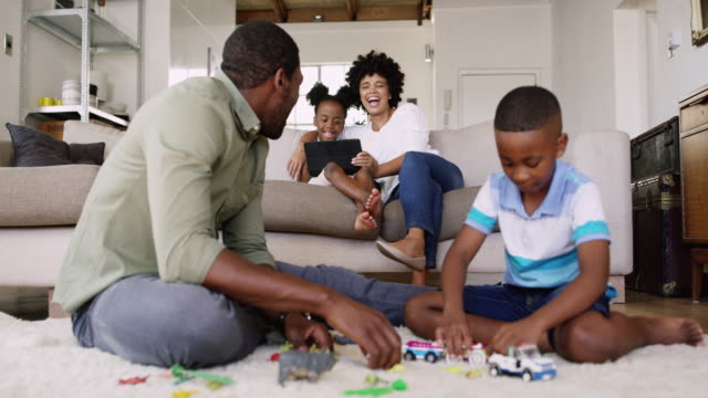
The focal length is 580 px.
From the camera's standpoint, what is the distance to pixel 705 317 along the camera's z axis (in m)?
2.14

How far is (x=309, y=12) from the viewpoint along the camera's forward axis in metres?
8.49

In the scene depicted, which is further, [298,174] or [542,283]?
[298,174]

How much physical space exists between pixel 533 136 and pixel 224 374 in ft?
2.43

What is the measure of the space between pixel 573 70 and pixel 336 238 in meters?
4.72

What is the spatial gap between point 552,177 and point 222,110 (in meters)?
0.69

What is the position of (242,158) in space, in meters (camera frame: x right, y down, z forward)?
(-0.23, -0.08, 1.23)

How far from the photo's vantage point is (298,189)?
2.43m

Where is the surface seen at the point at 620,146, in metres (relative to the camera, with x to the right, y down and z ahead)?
(1.12, -0.22, 2.46)

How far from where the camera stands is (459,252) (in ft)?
4.25

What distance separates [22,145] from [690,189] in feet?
10.6

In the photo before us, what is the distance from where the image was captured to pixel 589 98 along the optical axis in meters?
5.68

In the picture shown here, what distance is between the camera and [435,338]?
132 cm

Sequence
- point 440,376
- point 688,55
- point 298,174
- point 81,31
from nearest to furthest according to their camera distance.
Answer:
point 440,376 → point 298,174 → point 688,55 → point 81,31

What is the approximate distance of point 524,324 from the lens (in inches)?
42.6

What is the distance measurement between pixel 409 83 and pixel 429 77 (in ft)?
0.99

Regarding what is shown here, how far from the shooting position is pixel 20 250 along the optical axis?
87.6 inches

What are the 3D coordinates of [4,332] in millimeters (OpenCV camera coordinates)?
(-897, 343, 1501)

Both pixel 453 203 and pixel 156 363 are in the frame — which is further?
pixel 453 203

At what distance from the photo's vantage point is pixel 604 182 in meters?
2.46

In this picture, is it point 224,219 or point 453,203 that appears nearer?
point 224,219

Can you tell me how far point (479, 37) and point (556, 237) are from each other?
6526mm

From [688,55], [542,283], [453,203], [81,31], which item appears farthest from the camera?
[81,31]
